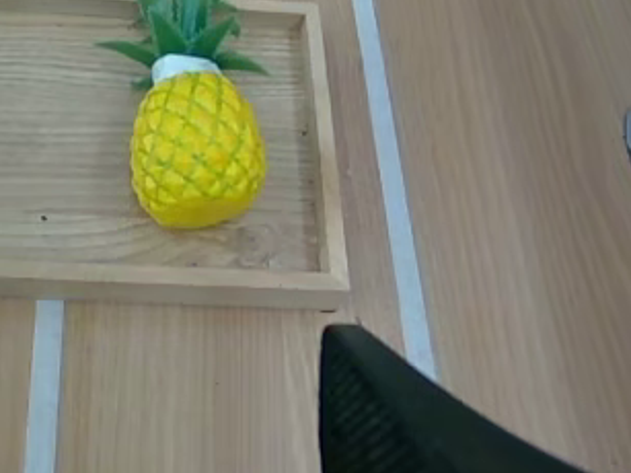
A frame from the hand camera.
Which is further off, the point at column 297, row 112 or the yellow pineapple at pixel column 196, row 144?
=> It would be the point at column 297, row 112.
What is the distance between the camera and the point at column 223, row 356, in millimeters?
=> Its depth is about 351mm.
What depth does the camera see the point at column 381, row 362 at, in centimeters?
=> Close to 10.3cm.
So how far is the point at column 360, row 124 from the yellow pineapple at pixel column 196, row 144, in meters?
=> I'd say 0.128m.
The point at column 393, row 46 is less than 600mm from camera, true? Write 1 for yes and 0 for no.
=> 1
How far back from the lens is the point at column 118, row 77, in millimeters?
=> Its depth is about 384mm.
